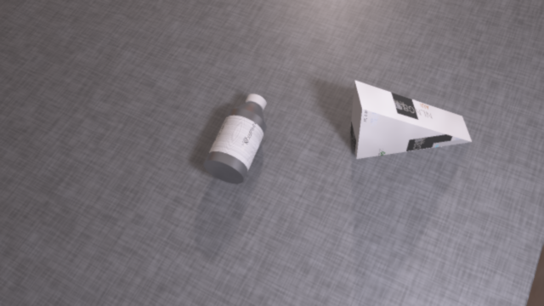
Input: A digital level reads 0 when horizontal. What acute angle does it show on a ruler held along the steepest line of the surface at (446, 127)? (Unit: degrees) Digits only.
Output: 37
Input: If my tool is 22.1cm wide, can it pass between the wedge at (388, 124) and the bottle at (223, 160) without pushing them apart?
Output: no
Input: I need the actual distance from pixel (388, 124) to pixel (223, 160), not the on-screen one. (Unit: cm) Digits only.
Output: 22.2
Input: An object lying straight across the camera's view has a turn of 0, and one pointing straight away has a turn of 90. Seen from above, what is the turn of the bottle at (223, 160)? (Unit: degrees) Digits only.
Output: 70
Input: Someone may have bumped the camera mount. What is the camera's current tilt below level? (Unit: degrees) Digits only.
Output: 59
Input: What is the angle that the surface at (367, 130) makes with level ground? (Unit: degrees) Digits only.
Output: 90
